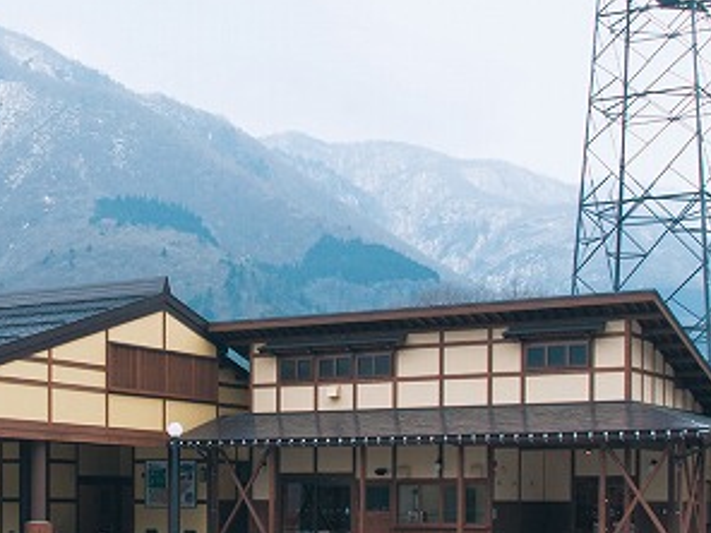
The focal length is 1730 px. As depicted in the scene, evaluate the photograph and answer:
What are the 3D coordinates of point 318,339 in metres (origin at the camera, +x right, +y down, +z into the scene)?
(-0.90, 1.77, 42.05)

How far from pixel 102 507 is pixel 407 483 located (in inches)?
335

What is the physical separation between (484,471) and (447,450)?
0.93 m

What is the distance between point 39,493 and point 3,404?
7.63 feet

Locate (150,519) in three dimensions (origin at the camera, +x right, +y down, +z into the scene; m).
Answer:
(-5.22, 6.46, 44.11)

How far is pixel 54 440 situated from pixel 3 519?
22.3 feet

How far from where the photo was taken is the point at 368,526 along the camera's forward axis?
40.8 meters

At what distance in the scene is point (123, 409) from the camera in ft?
131

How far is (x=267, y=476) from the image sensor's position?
4209cm

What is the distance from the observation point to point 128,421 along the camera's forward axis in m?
40.1

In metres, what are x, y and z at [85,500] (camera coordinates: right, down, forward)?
(-6.83, 5.94, 43.73)

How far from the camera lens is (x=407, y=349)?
1612 inches

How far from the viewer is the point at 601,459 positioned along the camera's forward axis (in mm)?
35881

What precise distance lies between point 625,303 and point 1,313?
1528 centimetres

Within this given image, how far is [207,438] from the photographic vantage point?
40.5 metres

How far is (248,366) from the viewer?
44.5 meters

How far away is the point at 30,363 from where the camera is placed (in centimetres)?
3692

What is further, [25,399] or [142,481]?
[142,481]

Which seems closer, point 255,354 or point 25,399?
point 25,399

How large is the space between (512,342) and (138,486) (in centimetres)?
1127
